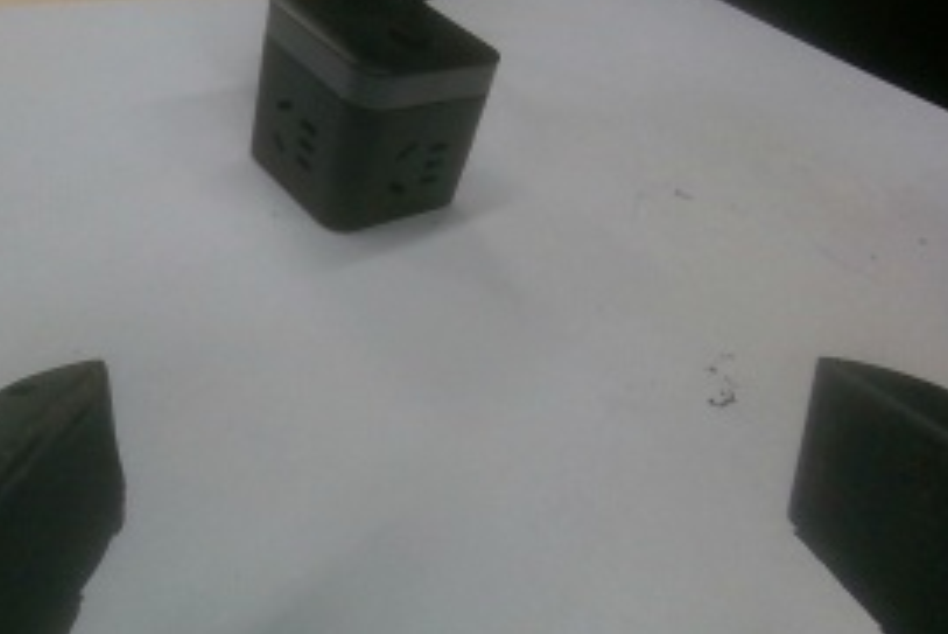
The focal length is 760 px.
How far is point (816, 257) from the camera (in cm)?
31.9
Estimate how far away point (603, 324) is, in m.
0.250
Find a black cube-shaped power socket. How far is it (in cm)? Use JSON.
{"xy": [372, 85], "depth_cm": 21.8}
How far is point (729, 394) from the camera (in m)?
0.239
